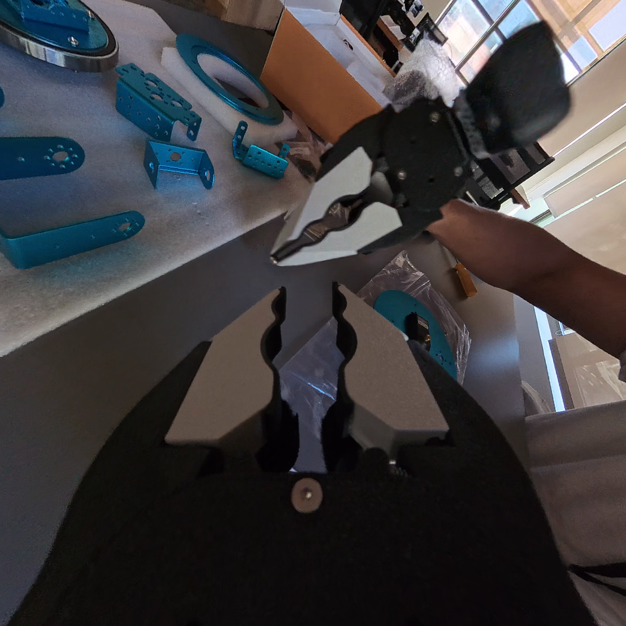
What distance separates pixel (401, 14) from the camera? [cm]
208.6 centimetres
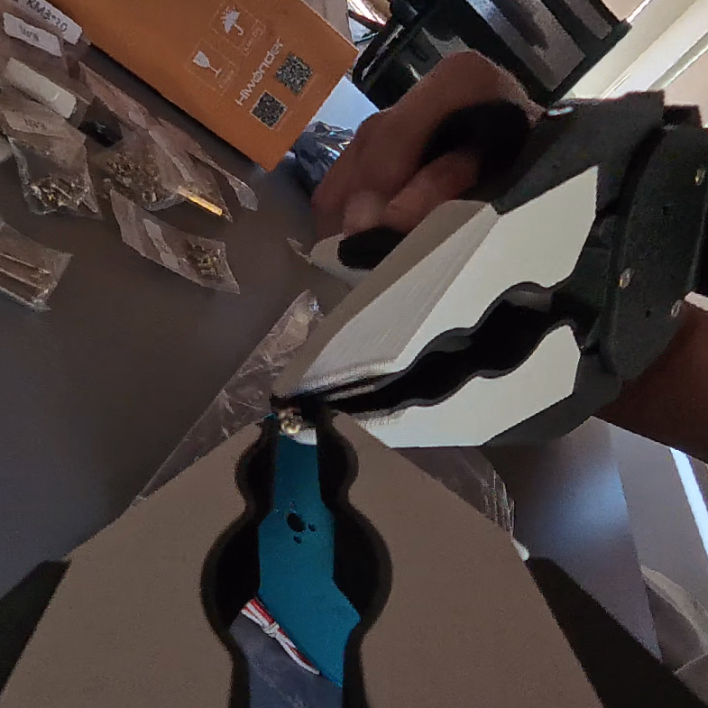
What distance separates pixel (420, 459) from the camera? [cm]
37.8 centimetres
